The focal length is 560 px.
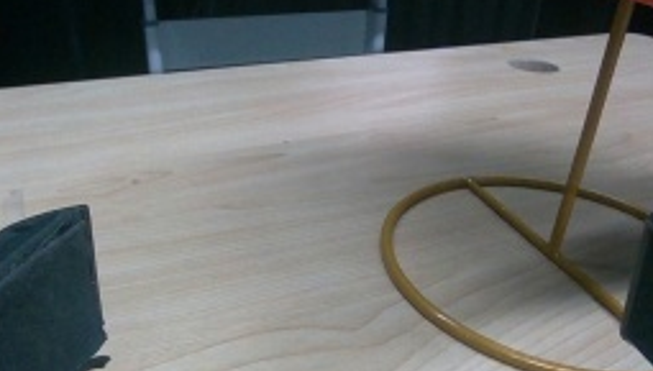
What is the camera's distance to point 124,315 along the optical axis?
0.217 meters

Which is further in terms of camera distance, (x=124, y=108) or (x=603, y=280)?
(x=124, y=108)

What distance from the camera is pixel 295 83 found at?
0.491 meters

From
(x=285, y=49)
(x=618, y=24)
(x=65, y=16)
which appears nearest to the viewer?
(x=618, y=24)

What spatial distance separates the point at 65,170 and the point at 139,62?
4.826 feet

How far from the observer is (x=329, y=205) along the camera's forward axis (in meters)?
0.302

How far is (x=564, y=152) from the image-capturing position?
15.05 inches

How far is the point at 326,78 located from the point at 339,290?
0.307m

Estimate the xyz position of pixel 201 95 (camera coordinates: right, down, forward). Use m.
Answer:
(-0.102, -0.072, 0.454)

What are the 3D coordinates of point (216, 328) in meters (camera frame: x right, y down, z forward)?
(-0.043, 0.056, 0.213)

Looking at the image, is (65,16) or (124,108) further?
(65,16)

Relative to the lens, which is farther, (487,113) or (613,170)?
(487,113)

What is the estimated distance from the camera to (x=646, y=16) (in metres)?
1.568

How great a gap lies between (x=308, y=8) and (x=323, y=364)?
1.862 metres

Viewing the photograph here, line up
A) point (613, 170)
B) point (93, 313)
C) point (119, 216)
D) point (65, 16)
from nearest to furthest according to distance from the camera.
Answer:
1. point (93, 313)
2. point (119, 216)
3. point (613, 170)
4. point (65, 16)

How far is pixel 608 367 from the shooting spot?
8.01 inches

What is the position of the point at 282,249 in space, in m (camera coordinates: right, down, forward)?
(-0.021, 0.031, 0.263)

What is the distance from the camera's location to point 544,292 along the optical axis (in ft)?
0.791

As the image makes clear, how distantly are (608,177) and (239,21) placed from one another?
158.6 cm

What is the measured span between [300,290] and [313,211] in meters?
0.068

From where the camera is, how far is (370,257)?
0.261 meters

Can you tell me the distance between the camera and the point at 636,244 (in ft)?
0.914

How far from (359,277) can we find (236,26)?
1.660 m
